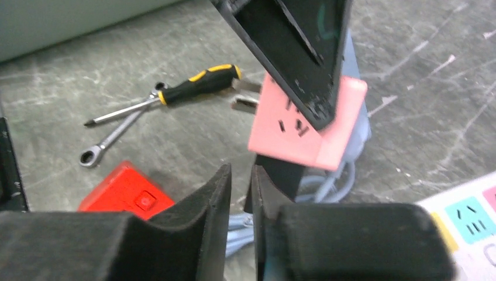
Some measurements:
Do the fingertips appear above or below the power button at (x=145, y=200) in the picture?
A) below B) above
B)

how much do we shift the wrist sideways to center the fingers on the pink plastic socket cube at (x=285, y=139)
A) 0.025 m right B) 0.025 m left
A)

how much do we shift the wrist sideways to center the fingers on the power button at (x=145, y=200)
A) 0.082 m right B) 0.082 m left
B)

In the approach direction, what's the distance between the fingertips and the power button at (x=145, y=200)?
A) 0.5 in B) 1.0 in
A)

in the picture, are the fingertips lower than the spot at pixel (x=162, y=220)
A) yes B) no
B)

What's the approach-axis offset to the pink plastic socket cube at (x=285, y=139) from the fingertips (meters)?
0.018 m

